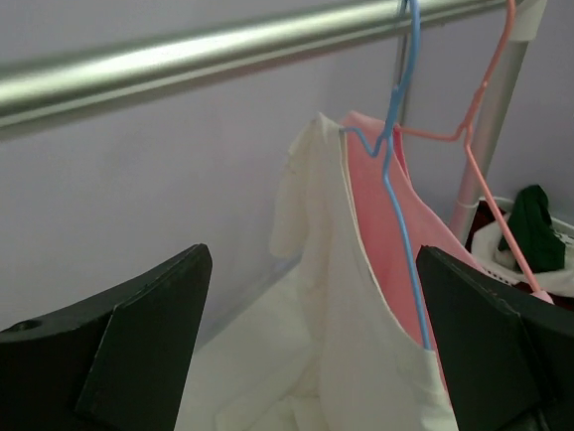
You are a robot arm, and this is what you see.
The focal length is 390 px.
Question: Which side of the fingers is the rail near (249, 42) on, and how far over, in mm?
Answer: For the rail near (249, 42): 24 mm left.

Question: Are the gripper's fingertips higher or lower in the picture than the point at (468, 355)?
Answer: In the picture, the gripper's fingertips appear higher than the point at (468, 355).

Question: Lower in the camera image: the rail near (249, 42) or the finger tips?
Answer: The finger tips are lower in the camera image.

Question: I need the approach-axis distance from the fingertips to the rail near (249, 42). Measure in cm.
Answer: Approximately 5.6 cm.

